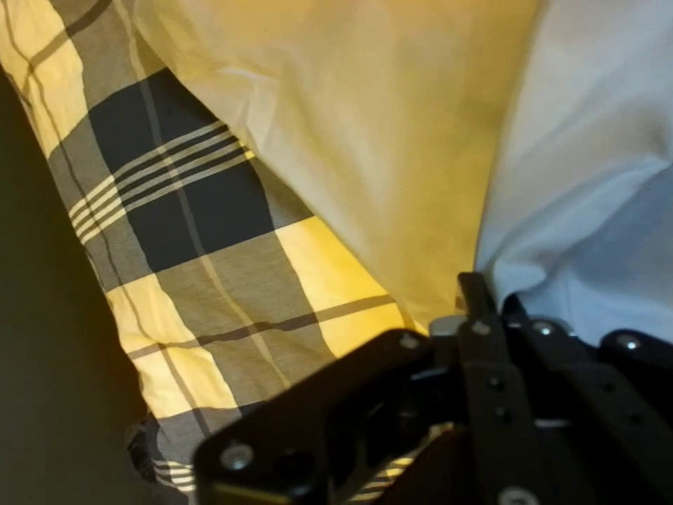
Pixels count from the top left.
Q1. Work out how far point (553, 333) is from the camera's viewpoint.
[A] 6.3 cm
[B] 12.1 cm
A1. B

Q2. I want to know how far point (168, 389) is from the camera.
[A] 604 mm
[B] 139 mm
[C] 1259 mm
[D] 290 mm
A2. A

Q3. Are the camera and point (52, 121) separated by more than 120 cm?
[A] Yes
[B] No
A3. B

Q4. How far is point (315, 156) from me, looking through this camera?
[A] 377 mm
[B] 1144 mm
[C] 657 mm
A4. A

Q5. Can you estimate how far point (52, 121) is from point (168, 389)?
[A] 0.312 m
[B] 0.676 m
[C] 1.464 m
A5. A

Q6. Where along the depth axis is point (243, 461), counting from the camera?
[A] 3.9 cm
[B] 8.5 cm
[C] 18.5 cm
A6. B

